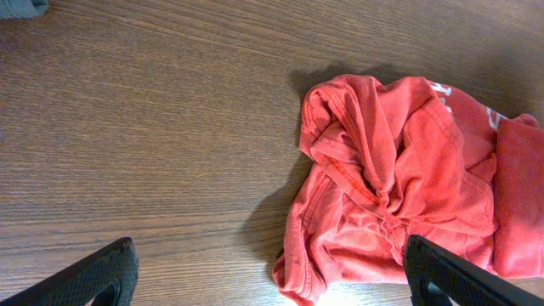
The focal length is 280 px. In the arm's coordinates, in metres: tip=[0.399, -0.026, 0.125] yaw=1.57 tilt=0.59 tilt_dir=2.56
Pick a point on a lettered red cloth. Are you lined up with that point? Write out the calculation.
Lettered red cloth: at (405, 145)
Where the gripper would land: (212, 199)
Offset right in the image ≈ 0.173 m
Offset up in the image ≈ 0.047 m
Image right, in the arm's axes = (cos(yaw), sin(yaw)) = (cos(1.57), sin(1.57)) = (0.001, 1.000)
Image up, in the arm's axes = (-sin(yaw), cos(yaw)) = (-1.000, 0.001)
Move = offset right · image right + offset up · image up = 0.173 · (0.001, 1.000) + 0.047 · (-1.000, 0.001) = (-0.047, 0.173) m
Target = tip + move = (0.399, -0.026) + (-0.047, 0.173) = (0.352, 0.147) m
Length of the move = √((-0.047)² + 0.173²) = 0.179 m
Lined up (within 0.02 m)? 0.179 ≥ 0.02, so no
